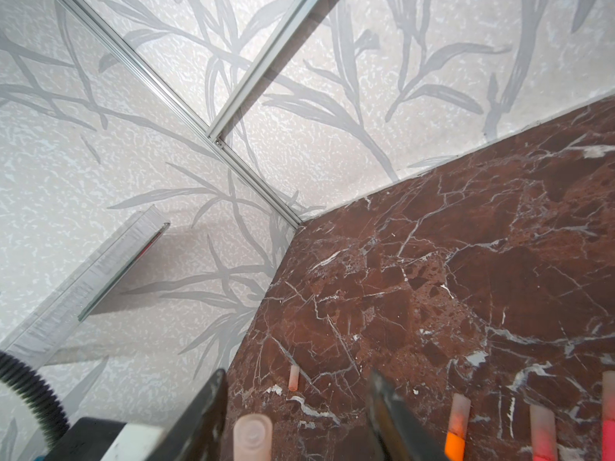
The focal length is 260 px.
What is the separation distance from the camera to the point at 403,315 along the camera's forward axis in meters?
0.396

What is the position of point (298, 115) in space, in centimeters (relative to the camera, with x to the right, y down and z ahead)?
(-2.4, -26.7, 64.7)

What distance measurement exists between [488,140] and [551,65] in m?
0.131

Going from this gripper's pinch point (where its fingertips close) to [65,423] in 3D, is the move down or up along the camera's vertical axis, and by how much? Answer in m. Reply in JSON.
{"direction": "down", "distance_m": 0.045}

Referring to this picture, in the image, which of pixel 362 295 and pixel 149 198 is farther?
pixel 149 198

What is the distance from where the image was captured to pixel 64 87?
1.944 feet

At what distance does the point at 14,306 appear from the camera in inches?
18.55

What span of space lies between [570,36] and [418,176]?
0.275 m

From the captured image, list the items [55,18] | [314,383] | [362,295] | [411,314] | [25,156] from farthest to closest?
[55,18] > [25,156] > [362,295] > [314,383] > [411,314]

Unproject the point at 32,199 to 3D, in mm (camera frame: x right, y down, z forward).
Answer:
(-583, -61, 517)

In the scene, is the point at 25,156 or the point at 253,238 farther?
the point at 253,238

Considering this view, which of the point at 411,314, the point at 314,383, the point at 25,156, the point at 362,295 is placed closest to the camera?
the point at 411,314

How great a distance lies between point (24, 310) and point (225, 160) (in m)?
0.576

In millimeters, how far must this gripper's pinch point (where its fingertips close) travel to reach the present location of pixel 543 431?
261

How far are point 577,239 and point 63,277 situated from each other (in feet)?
2.808

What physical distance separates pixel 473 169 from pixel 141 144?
77.9 cm

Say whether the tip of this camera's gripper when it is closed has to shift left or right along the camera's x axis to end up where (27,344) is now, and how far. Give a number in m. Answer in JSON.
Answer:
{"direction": "left", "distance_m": 0.458}

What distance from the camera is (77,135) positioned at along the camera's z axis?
0.591 m

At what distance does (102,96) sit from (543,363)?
0.953m

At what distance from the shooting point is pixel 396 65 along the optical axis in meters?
0.498

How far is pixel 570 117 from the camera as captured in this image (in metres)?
0.412

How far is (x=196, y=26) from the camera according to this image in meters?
0.579

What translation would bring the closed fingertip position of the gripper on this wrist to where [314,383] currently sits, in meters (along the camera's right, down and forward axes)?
(0.017, 0.186, 0.336)

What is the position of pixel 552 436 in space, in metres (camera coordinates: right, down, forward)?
(0.198, 0.156, 0.221)

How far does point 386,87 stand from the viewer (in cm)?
53.0

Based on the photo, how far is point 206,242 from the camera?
739 millimetres

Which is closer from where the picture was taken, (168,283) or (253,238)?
(168,283)
